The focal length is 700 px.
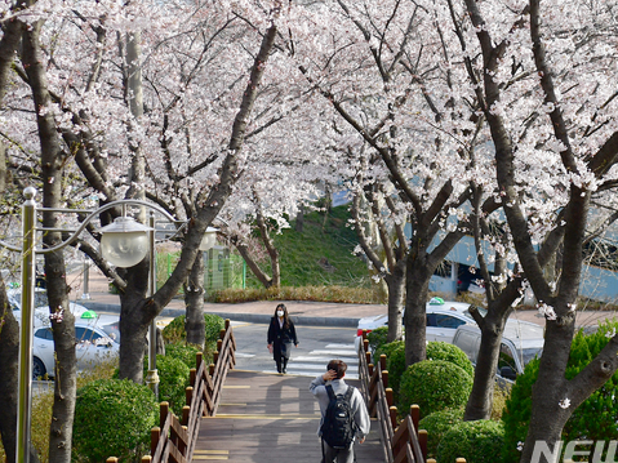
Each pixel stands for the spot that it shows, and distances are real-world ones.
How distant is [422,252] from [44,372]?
32.6ft

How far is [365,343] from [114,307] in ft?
49.1

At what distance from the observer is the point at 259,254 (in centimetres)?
3363

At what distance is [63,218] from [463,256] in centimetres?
2259

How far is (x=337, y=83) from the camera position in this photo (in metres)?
11.8

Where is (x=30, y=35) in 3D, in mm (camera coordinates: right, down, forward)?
(-2767, -1947, 6966)

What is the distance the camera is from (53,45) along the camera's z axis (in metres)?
7.83

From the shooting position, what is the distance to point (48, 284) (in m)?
7.04

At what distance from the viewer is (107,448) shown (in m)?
8.80

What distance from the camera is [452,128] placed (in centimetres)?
1013

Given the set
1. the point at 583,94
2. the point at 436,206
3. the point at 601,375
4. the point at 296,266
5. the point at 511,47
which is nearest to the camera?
the point at 601,375

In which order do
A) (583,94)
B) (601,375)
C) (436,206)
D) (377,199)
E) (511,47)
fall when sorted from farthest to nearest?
(377,199) → (436,206) → (583,94) → (511,47) → (601,375)

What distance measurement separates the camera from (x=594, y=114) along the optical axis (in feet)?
25.3

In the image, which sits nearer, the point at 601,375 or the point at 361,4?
the point at 601,375

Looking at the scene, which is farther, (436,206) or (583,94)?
(436,206)

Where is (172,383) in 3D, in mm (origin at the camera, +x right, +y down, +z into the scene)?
(-2272, 2529, 11620)

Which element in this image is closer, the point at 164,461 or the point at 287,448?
the point at 164,461

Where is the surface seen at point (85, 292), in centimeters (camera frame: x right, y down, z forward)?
(-870, 236, 2728)

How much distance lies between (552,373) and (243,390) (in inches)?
368

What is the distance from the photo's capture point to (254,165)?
17559mm

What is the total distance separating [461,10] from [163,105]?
570 cm

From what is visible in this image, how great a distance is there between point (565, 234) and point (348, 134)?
8980 millimetres

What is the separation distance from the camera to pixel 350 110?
1454 cm
